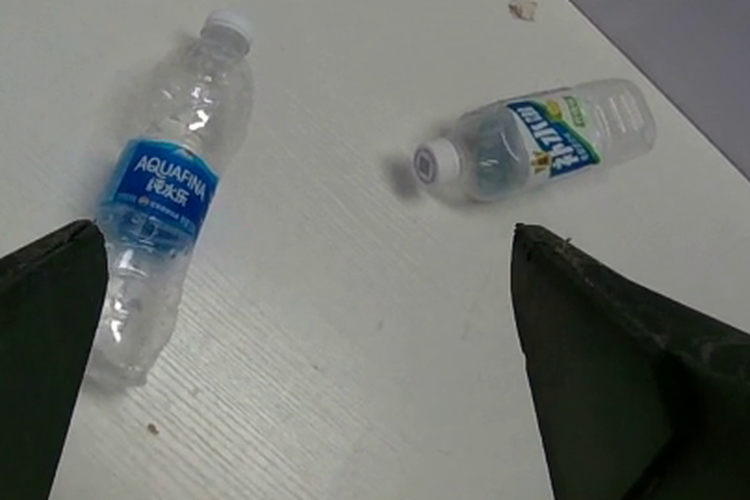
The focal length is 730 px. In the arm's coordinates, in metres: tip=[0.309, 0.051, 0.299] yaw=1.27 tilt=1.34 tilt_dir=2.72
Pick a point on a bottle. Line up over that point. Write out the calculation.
Bottle: pixel (199, 95)
Where the gripper would land: (89, 389)
Gap right in the image ≈ 0.030 m
Gap up in the image ≈ 0.156 m
Image right, in the arm's axes = (cos(yaw), sin(yaw)) = (cos(1.27), sin(1.27)) = (0.296, 0.955)
Image up, in the arm's axes = (-sin(yaw), cos(yaw)) = (-0.955, 0.296)
Move = gap right × image right + gap up × image up = 0.030 × (0.296, 0.955) + 0.156 × (-0.955, 0.296) = (-0.140, 0.075) m
Goal = tip + move = (0.309, 0.051) + (-0.140, 0.075) = (0.169, 0.126) m
Distance to move = √((-0.140)² + 0.075²) = 0.159 m
Already lined up (within 0.02 m)? 0.159 ≥ 0.02, so no
